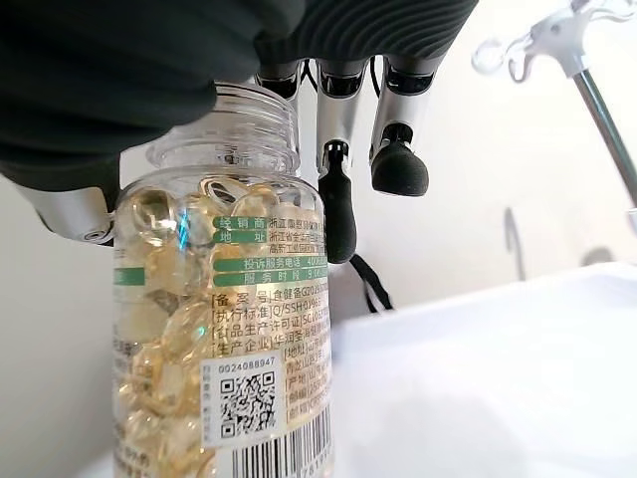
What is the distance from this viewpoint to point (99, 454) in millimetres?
461

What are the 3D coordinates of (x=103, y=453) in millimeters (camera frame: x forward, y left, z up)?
(465, 323, -324)

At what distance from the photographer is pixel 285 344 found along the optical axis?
0.080 m

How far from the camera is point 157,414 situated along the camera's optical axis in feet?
0.234

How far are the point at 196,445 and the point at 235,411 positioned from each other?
0.010 meters

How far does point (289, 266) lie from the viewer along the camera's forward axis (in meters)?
0.082

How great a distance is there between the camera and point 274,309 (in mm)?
79

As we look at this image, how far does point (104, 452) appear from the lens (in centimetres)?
46.6

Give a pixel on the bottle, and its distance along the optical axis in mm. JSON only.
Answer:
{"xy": [219, 320], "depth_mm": 73}

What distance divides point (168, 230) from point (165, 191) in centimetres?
1.0

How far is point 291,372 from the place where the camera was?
0.080 m

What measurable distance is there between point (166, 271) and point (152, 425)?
3.6cm

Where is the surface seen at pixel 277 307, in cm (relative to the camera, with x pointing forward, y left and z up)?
(7.9, 1.0, -1.7)

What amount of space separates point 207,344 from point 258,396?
18 mm

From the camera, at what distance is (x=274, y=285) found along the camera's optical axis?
0.079m
